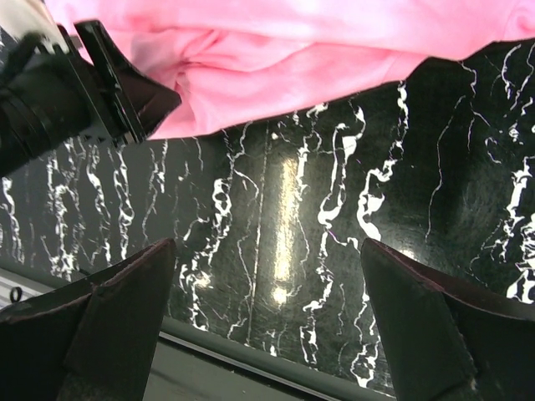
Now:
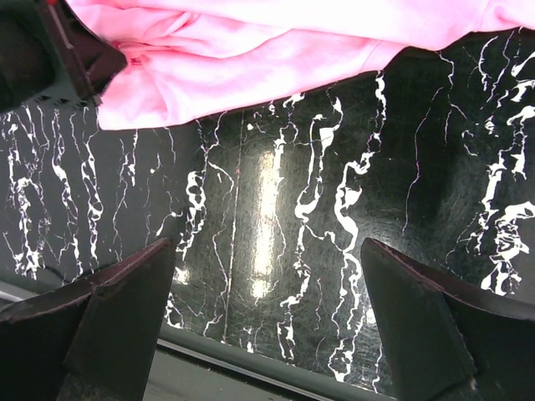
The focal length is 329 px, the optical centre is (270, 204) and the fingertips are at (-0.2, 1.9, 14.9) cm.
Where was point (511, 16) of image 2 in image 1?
[533, 25]
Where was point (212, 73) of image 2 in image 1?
[239, 85]
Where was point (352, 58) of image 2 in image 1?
[374, 69]
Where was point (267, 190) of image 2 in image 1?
[291, 197]
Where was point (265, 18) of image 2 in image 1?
[289, 33]
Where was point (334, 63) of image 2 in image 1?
[357, 74]
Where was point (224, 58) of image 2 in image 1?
[251, 71]
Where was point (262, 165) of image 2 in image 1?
[286, 173]
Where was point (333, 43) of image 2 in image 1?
[355, 55]
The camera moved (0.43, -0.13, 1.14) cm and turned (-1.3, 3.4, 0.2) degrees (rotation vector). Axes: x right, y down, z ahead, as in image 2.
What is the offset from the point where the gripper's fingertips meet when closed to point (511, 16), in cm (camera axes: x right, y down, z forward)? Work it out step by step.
Match in image 1: (533, 25)
Lens distortion: small
With the camera's turn undone = (533, 25) rotated by (1.3, -3.4, -0.2) degrees = (505, 23)
Shift in y = 23 - 16 = 7 px, too small to triangulate
Depth by eye ≈ 23.8 cm
Right of the camera ≈ 17.6 cm
Down from the camera ≈ -13.8 cm
From the fingertips = (right, down, depth) - fingertips = (17.6, -13.8, 23.8) - (-0.2, 1.9, 14.9) = (17.8, -15.7, 8.9) cm
Between the fingers? no
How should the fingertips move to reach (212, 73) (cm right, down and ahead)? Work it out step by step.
Match in image 1: (239, 85)
Lens distortion: small
With the camera's turn undone = (239, 85) rotated by (1.3, -3.4, -0.2) degrees = (218, 76)
Shift in x = 218 - 212 = 6 px, too small to triangulate
Depth by eye ≈ 32.6 cm
Right of the camera = (x - centre x) × depth / focal length = (212 - 270) × 32.6 / 329 = -5.7 cm
Down from the camera = (y - centre y) × depth / focal length = (73 - 204) × 32.6 / 329 = -13.0 cm
From the fingertips = (right, down, depth) - fingertips = (-5.7, -13.0, 32.6) - (-0.2, 1.9, 14.9) = (-5.5, -14.9, 17.7) cm
Between the fingers? no
